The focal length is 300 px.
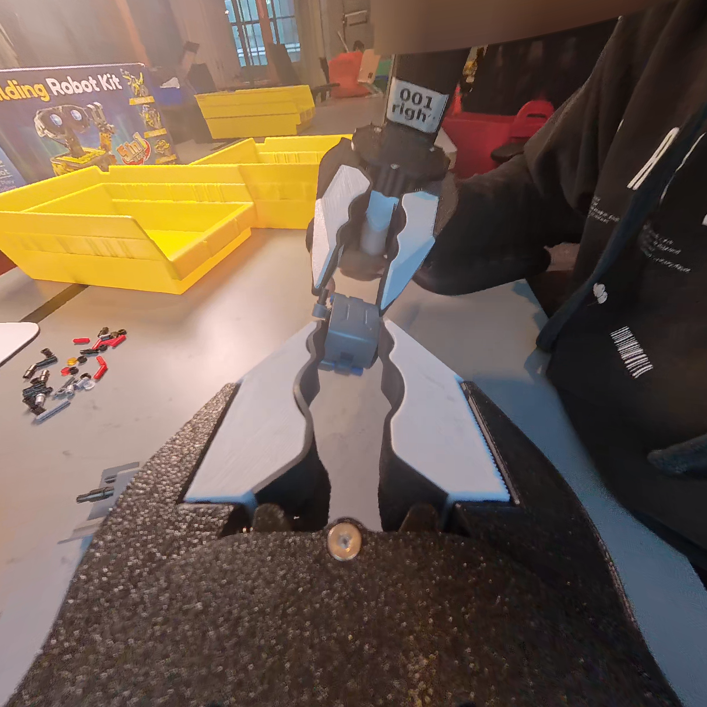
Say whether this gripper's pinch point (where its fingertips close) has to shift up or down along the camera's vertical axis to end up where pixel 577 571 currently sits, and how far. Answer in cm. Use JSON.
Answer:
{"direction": "down", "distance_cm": 5.3}

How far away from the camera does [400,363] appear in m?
0.103

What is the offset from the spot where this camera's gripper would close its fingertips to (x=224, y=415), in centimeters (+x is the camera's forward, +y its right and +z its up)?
(-7.1, -3.6, -3.2)

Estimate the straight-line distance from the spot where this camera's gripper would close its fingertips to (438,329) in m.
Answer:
0.174

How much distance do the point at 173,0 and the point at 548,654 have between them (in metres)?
4.728

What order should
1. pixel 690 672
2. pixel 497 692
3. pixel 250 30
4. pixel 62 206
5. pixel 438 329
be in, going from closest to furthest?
pixel 497 692, pixel 690 672, pixel 438 329, pixel 62 206, pixel 250 30

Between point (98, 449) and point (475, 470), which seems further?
point (98, 449)

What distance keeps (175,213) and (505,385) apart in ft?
1.908

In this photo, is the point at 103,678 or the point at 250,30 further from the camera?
the point at 250,30

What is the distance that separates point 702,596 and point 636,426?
82 mm

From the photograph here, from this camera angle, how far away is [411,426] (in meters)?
0.080

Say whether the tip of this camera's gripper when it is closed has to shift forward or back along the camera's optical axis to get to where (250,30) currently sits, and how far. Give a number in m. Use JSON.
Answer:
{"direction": "forward", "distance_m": 3.698}

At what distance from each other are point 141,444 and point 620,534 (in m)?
0.322

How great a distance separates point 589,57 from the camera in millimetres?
893

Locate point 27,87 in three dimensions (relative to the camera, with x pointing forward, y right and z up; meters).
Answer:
(0.420, -0.462, 0.377)

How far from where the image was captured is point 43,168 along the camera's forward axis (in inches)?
18.06

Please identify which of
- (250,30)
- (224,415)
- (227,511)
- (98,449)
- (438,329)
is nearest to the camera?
(227,511)

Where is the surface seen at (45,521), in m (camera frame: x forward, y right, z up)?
(0.193, -0.200, -0.109)

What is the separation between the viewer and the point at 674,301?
0.159 m

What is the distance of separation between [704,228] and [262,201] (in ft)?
1.646

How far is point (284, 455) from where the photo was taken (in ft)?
0.235

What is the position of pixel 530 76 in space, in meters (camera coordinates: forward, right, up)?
(0.997, 0.596, 0.932)

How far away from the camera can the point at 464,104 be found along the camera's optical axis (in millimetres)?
1193

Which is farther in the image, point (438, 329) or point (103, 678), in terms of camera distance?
point (438, 329)

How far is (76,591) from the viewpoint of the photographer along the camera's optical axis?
49 mm

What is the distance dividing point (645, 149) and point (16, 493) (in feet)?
1.583

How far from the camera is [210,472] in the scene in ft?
0.221
